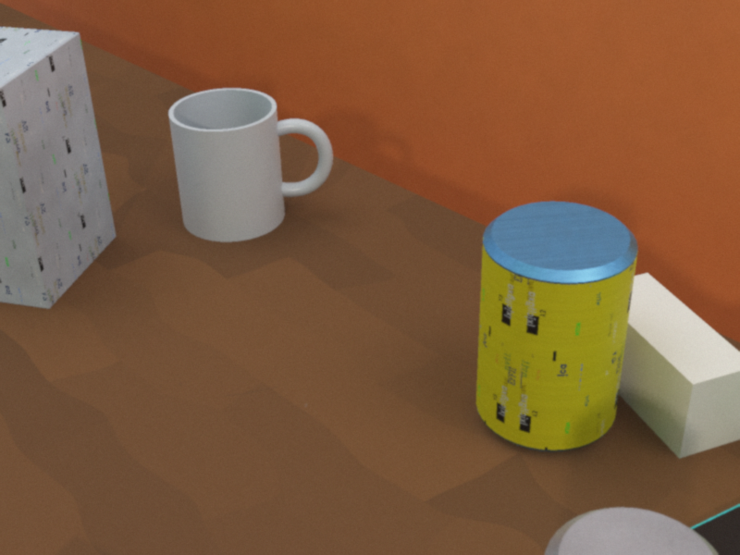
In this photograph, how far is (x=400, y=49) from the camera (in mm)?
1198

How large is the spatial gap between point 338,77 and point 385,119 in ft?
0.296

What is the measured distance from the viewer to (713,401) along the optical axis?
0.512 m

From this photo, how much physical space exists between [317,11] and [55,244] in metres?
0.716

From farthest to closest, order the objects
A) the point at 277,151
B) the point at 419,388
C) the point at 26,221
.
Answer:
the point at 277,151
the point at 26,221
the point at 419,388

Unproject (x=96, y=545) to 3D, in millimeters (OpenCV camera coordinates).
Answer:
(-128, 125, 485)

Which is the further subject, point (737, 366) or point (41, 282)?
point (41, 282)

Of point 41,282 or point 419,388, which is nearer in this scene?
point 419,388

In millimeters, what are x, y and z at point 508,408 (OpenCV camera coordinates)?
(70, 66, 522)

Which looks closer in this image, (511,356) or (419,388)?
(511,356)

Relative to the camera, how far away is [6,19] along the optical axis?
1129 millimetres

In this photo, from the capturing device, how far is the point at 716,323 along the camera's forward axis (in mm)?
1018

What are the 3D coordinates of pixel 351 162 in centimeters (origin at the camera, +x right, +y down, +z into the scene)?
(-2.5, -15.0, 135.1)

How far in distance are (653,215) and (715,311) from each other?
0.363 ft

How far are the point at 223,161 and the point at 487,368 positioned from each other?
0.837 feet

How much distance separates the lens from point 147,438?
21.52 inches

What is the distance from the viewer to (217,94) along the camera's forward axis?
732 millimetres

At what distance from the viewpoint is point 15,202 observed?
0.612 metres

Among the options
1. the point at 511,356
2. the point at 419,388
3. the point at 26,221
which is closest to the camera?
the point at 511,356

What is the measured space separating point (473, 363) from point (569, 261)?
0.134m

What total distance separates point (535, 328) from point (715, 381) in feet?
0.314

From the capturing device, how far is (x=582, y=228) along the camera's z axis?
1.653 ft

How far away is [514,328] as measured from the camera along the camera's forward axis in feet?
1.622
